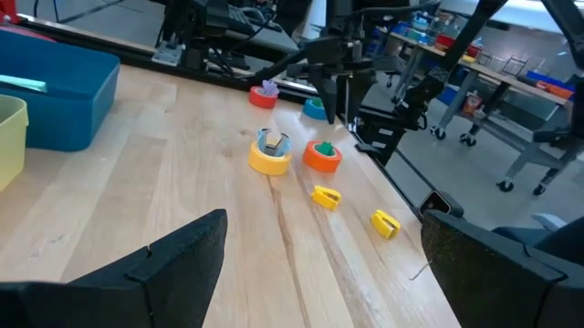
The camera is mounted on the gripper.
(1) Along the gripper's pointing axis, does a displacement of 0.6 m leave the fingertips short of the plane level with the yellow tape roll at (270, 165)?
1) No 2) Yes
Solution: 1
(2) Can you tell me which way the gripper should slide sideways to line up with the yellow tape roll at (270, 165)?
1) right 2) left
Solution: 2
(3) Say whether the yellow bin at (13, 105) appears up or down from the yellow tape roll at (270, 165) in the image.
1) up 2) down
Solution: 1
